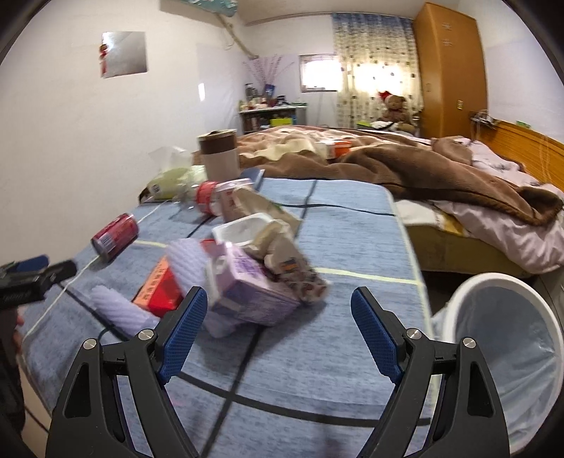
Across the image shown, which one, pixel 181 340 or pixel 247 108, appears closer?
pixel 181 340

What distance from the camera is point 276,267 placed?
17.3 centimetres

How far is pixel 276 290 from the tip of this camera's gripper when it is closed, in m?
0.033

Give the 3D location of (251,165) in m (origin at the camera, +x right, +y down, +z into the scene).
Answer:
(-0.094, -0.265, 0.804)

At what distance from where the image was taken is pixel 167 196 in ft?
1.534

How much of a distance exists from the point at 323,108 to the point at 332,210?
8.310 feet

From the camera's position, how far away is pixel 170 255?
205 mm

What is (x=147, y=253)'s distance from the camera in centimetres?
29.4

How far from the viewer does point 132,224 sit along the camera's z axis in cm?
31.8

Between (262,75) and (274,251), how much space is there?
293.1 cm

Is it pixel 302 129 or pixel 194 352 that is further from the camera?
pixel 302 129

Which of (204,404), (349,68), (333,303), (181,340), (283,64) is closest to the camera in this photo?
(181,340)

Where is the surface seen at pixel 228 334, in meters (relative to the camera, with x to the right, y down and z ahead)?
(-0.042, 0.088, 0.174)

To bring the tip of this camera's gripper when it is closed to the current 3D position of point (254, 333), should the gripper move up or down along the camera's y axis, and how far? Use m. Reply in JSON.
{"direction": "down", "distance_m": 0.052}

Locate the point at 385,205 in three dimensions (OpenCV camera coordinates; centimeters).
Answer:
(19.6, -5.1, 35.4)

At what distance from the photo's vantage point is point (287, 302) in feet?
0.561

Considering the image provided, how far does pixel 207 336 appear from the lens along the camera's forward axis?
176 millimetres

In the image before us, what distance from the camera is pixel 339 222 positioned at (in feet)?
1.041

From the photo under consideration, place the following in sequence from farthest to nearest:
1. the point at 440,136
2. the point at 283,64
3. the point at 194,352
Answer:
the point at 283,64
the point at 440,136
the point at 194,352

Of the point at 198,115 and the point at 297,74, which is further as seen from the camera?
the point at 297,74

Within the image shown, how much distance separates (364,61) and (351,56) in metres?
0.158

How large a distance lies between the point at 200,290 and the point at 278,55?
3.028m

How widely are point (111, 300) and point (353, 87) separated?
2766 mm

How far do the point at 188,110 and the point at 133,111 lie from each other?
57.5cm

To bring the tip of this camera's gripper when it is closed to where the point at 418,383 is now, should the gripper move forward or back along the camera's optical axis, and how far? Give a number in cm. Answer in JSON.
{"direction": "back", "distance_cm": 8.3}

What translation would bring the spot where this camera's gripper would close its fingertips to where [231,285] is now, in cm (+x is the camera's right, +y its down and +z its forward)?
(-3.2, -0.2, 1.2)

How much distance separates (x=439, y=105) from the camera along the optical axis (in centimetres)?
127.1
